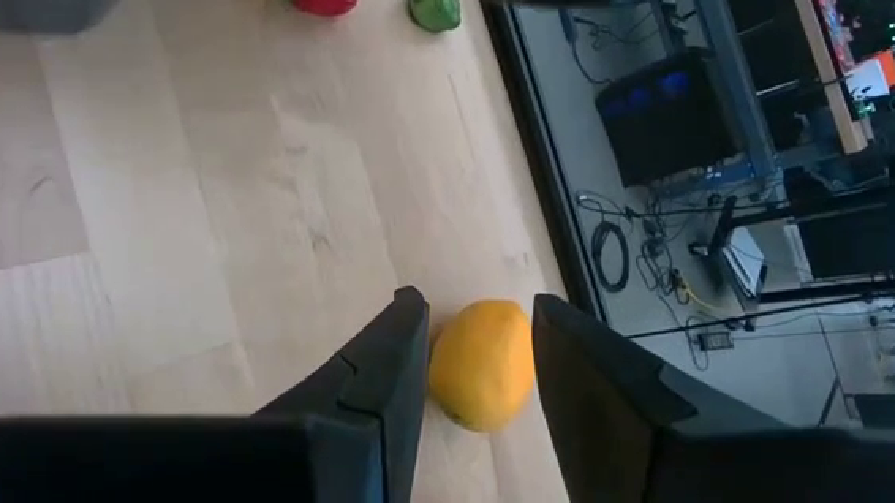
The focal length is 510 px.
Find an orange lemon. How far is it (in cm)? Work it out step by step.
Position in the image: (483, 369)
Endpoints: (482, 301), (482, 432)
Size in pixels = 432 - 301 = 131 px
True size ~ 6.9 cm
Distance = focal length * true size / size in pixels = 510 * 6.9 / 131 = 26.9 cm
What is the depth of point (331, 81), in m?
0.291
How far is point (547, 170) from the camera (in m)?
0.395
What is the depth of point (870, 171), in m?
2.443
